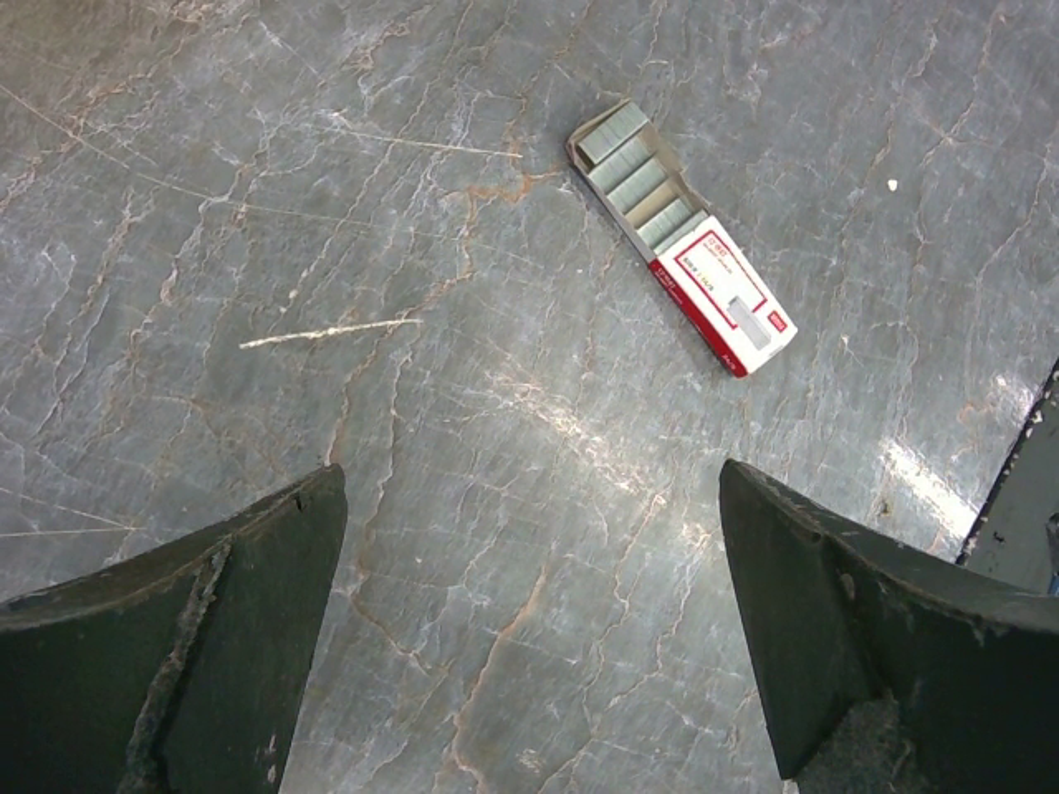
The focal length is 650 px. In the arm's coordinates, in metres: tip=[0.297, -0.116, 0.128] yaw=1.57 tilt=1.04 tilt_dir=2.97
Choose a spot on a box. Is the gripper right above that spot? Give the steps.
Box: pixel (619, 153)
Spot straight below the gripper: (452, 488)
Offset right in the image ≈ 0.074 m
Offset up in the image ≈ 0.153 m
Image right, in the arm's axes = (cos(yaw), sin(yaw)) = (cos(1.57), sin(1.57)) = (0.001, 1.000)
Image up, in the arm's axes = (-sin(yaw), cos(yaw)) = (-1.000, 0.001)
Move = offset right × image right + offset up × image up = 0.074 × (0.001, 1.000) + 0.153 × (-1.000, 0.001) = (-0.153, 0.074) m
Target = tip + move = (0.297, -0.116) + (-0.153, 0.074) = (0.144, -0.042) m
Length of the move = √((-0.153)² + 0.074²) = 0.170 m
Lined up (within 0.02 m)? 0.170 ≥ 0.02, so no
